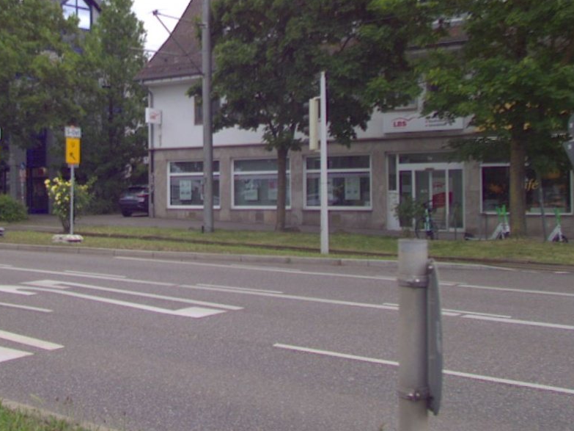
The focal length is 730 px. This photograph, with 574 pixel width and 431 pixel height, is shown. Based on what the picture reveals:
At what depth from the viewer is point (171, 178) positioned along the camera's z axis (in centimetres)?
3308

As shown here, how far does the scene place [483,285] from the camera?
13.0 metres

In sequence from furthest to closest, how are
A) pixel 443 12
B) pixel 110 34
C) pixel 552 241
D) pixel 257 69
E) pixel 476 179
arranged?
pixel 110 34
pixel 476 179
pixel 257 69
pixel 552 241
pixel 443 12

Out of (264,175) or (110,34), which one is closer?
(264,175)

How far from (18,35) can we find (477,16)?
2094 centimetres

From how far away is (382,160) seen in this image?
1149 inches

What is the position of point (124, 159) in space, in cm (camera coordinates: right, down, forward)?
(-918, -304, 4067)

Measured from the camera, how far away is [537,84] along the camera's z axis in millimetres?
18386

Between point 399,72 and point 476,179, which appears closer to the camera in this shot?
point 399,72

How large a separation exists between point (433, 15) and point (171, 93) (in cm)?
1344

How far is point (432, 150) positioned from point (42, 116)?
61.1ft

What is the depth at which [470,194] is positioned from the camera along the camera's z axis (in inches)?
1103

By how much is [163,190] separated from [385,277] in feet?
68.7

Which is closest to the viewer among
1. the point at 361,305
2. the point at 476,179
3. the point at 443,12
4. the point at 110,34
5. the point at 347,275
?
the point at 361,305

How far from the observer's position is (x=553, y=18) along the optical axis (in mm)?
17825

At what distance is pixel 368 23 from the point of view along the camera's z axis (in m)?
22.2

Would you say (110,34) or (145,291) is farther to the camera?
(110,34)

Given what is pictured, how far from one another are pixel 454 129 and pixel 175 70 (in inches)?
473

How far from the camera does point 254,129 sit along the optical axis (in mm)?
26776

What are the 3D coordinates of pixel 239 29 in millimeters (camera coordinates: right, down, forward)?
(-1551, -5901, 23927)

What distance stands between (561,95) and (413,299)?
9257 millimetres

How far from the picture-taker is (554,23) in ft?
58.1

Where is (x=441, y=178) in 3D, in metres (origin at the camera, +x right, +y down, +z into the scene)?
(5.88, -1.48, 30.97)
